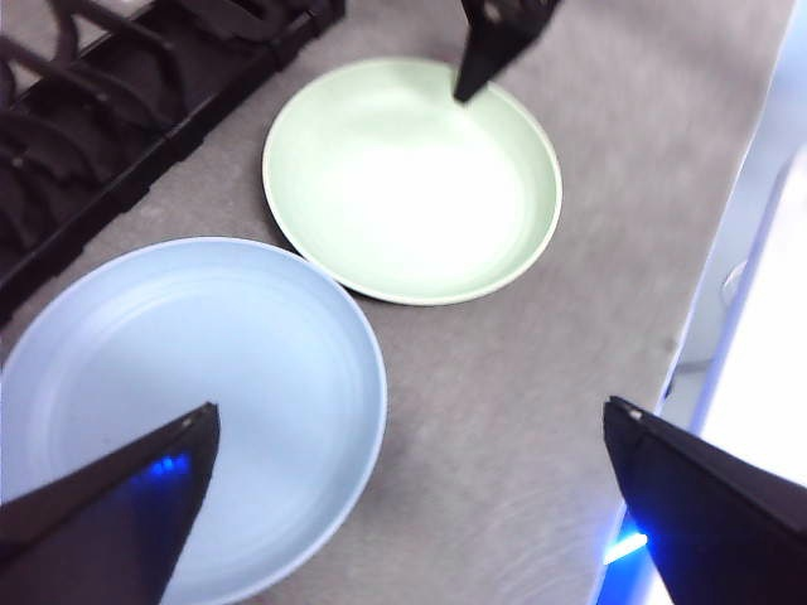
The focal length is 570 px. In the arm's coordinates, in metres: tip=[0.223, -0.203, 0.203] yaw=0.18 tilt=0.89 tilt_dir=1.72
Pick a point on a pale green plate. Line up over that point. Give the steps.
Pale green plate: at (421, 195)
Going straight down, the gripper lands at: (402, 543)
Error right in the picture ≈ 0.013 m
Error up in the picture ≈ 0.227 m
Picture right, in the arm's axes = (cos(yaw), sin(yaw)) = (cos(0.18), sin(0.18)) = (0.984, 0.179)
Picture up, in the arm's axes = (-sin(yaw), cos(yaw)) = (-0.179, 0.984)
Move = error right × picture right + error up × picture up = 0.013 × (0.984, 0.179) + 0.227 × (-0.179, 0.984) = (-0.028, 0.226) m
New position = tip + move = (0.223, -0.203) + (-0.028, 0.226) = (0.195, 0.023) m
Length of the move = √((-0.028)² + 0.226²) = 0.228 m
Lined up before moving (within 0.02 m)? 0.228 ≥ 0.02, so no
